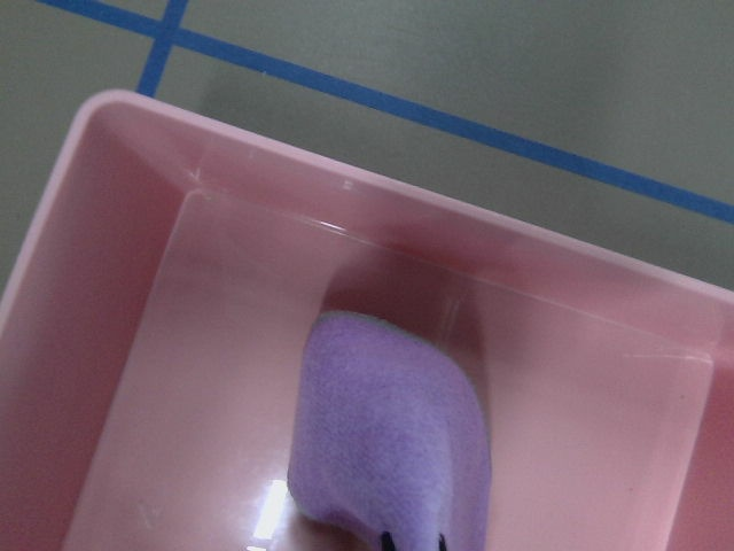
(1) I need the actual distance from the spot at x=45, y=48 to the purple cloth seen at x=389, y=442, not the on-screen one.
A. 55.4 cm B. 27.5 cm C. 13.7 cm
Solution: B
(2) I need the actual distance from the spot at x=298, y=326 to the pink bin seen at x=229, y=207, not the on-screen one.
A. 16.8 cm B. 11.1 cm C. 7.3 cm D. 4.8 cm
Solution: C
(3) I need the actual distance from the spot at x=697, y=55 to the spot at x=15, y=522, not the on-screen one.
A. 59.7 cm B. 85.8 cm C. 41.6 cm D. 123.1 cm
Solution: C
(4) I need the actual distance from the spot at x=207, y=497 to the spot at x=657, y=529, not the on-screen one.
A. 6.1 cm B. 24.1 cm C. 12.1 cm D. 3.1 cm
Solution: B
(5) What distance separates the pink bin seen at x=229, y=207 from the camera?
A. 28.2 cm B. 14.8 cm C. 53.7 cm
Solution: A
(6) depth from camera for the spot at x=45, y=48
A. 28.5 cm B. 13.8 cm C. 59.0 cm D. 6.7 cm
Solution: A
